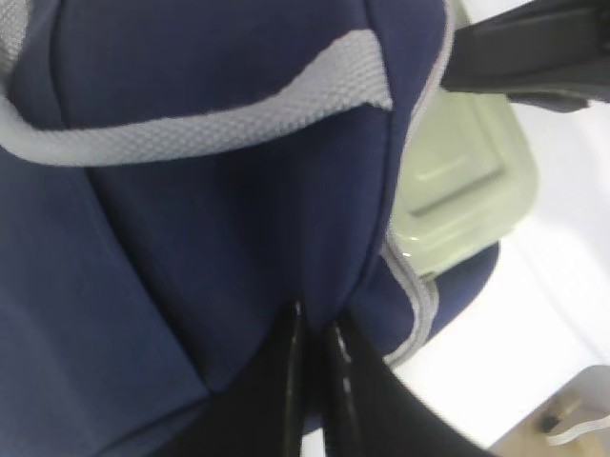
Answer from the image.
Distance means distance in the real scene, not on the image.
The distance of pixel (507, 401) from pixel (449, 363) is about 6.3 cm.
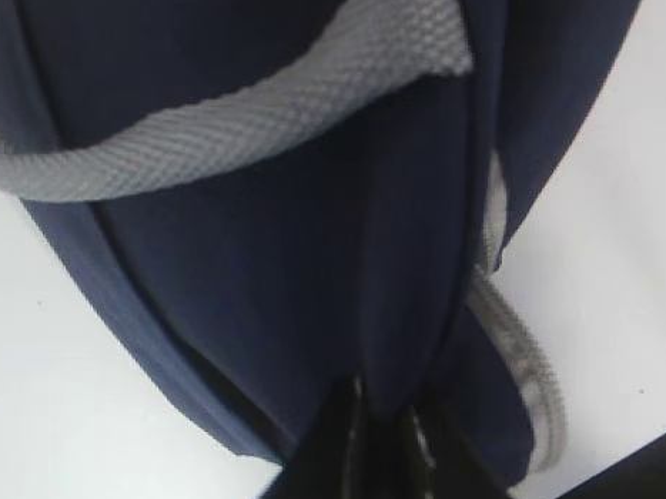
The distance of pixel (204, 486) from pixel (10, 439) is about 8.3 cm.
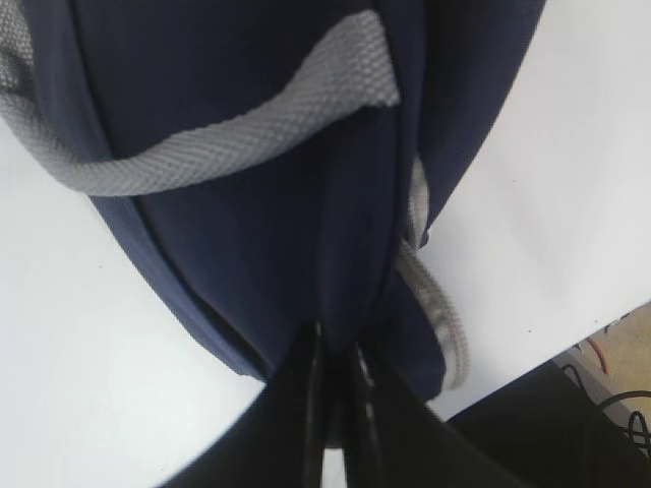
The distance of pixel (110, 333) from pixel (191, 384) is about 5.7 cm.
